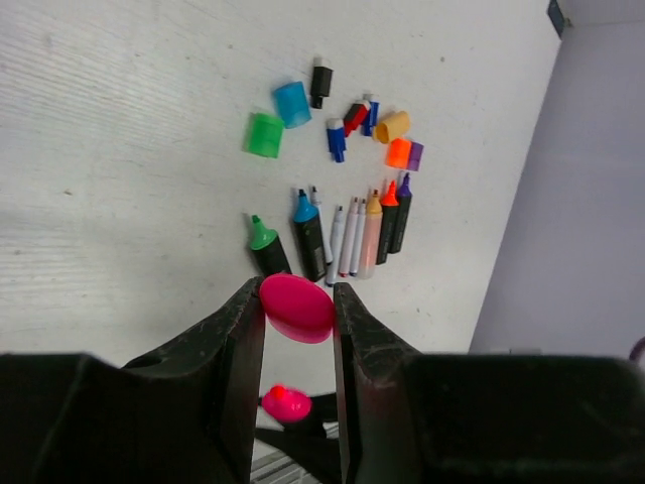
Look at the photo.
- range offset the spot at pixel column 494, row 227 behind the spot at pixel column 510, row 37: 6.4 inches
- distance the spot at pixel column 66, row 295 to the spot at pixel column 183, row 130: 5.2 inches
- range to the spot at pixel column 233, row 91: 11.4 inches
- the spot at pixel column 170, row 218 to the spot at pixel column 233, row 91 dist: 4.1 inches
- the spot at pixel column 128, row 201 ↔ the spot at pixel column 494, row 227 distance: 26.0 inches
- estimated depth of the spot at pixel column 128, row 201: 10.2 inches
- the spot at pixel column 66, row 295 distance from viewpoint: 9.7 inches
